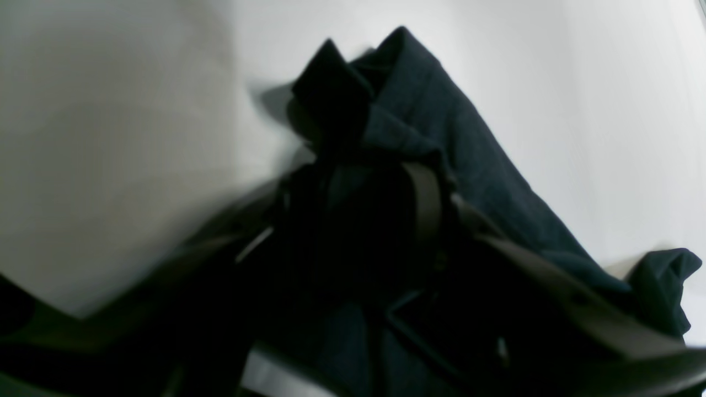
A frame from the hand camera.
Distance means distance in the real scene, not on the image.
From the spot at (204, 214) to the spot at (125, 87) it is 0.04 m.
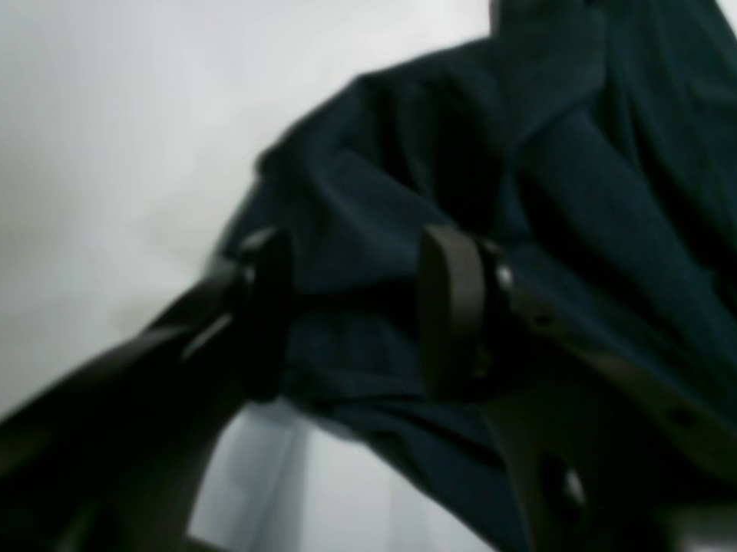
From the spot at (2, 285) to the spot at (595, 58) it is 0.28 m.
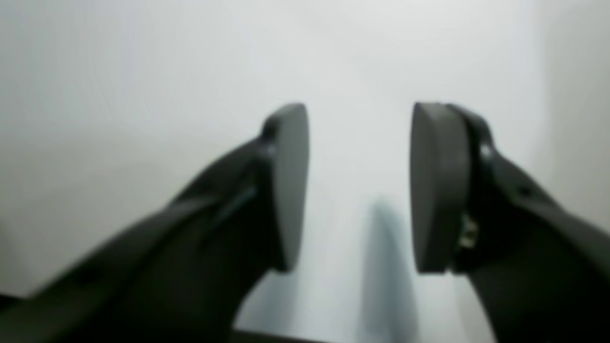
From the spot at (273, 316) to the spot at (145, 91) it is 0.10 m.
